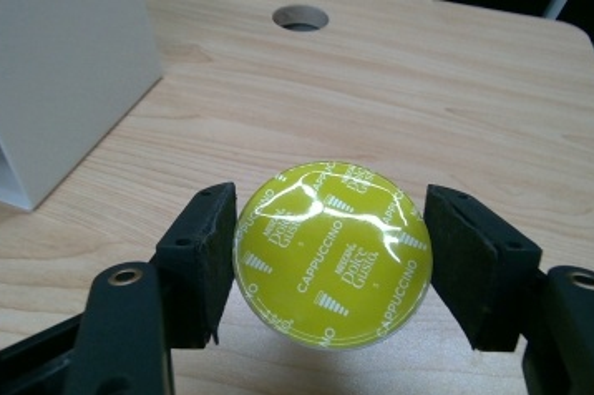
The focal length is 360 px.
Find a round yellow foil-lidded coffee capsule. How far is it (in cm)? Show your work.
Pixel: (332, 253)
Endpoints: (234, 256), (430, 256)
Span in the image = 430 - 234 = 196 px
Actual span ≈ 5.1 cm
Depth = focal length × actual span / span in the image = 360 × 5.1 / 196 = 9.4 cm
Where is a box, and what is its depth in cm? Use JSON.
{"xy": [58, 57], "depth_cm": 17.0}
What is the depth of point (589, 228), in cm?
19.3
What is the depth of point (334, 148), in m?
0.218
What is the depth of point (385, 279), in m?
0.091
